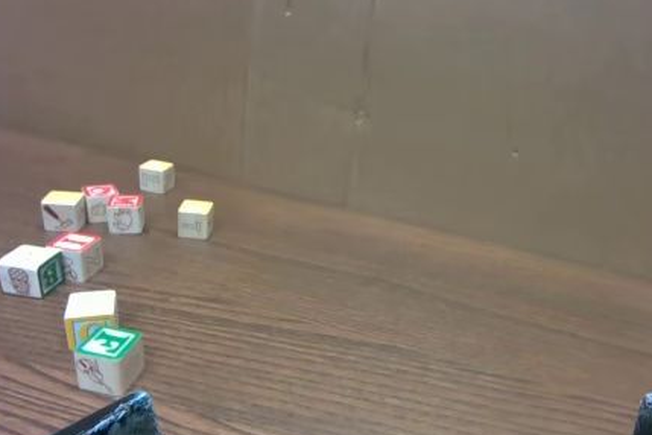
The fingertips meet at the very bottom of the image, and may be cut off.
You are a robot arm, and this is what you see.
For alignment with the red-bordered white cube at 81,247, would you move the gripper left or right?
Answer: left
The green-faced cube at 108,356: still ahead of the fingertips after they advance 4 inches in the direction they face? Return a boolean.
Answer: True
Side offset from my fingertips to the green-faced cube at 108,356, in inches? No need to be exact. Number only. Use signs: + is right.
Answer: -7
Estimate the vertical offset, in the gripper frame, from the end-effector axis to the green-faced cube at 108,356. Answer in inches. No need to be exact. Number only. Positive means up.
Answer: -5
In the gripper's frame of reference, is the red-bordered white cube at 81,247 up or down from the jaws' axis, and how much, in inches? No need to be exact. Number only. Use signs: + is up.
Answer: -4
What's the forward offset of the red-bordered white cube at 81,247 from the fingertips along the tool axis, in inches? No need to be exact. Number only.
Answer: 12
